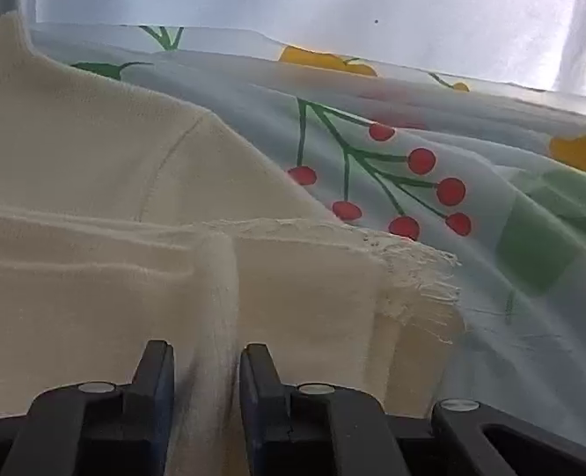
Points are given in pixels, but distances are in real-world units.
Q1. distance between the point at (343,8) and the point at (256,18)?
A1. 5.4 cm

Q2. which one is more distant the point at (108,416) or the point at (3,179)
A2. the point at (3,179)

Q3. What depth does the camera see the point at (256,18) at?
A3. 38.3 cm

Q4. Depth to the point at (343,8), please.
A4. 37.2 cm

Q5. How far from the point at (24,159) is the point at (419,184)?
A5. 16.3 cm

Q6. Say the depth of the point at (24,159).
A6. 25.2 cm

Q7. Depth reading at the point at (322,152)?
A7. 27.7 cm

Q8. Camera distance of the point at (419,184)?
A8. 26.7 cm

